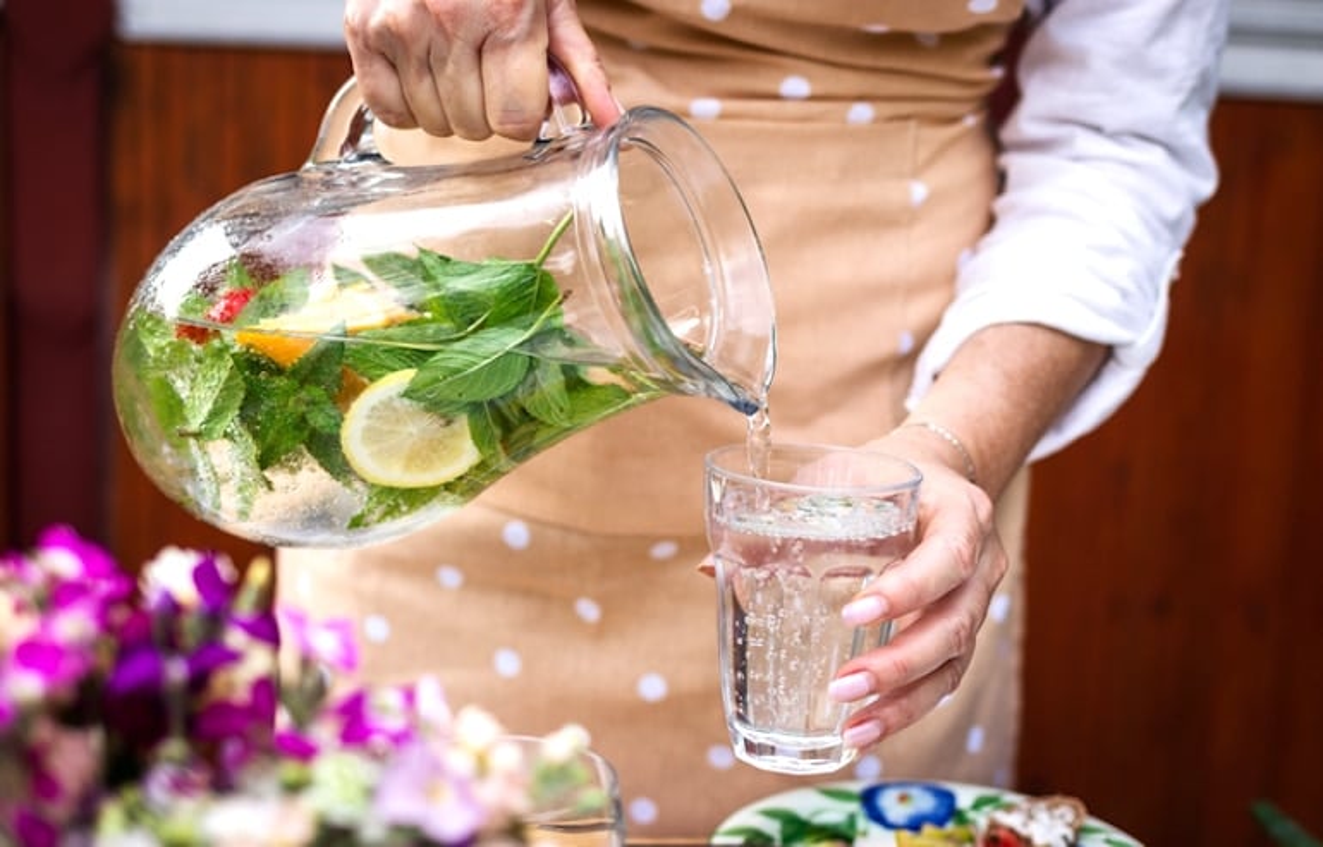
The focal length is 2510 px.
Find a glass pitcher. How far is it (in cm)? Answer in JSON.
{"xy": [433, 320], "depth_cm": 89.9}
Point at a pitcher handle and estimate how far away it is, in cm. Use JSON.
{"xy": [359, 121], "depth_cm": 99.5}
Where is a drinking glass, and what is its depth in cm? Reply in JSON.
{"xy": [799, 588], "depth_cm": 96.1}
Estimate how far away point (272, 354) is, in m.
0.897
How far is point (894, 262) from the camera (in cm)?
124.5
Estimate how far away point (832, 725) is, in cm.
97.6
